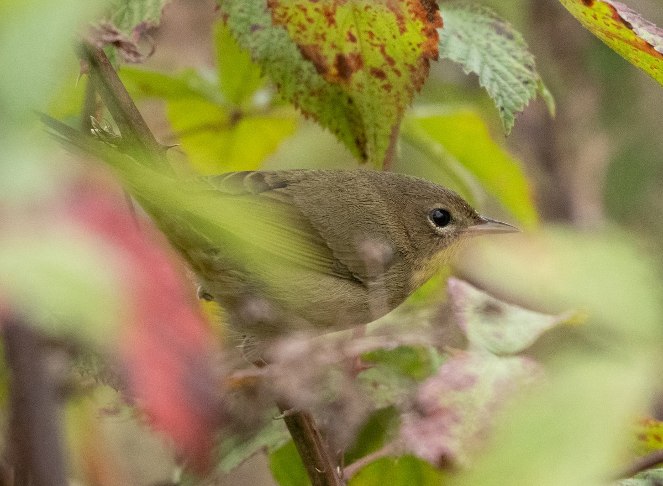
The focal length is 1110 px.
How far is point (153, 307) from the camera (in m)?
0.14
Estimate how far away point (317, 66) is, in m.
0.22
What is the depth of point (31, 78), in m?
0.13
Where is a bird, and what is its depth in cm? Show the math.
Pixel: (298, 239)
Edge pixels: (59, 139), (516, 229)
Size in pixels = √((516 − 59)² + (229 − 139)²) = 466 px
True size ≈ 11.4 cm
Distance = focal length × true size / size in pixels = 1110 × 11.4 / 466 = 27.2 cm
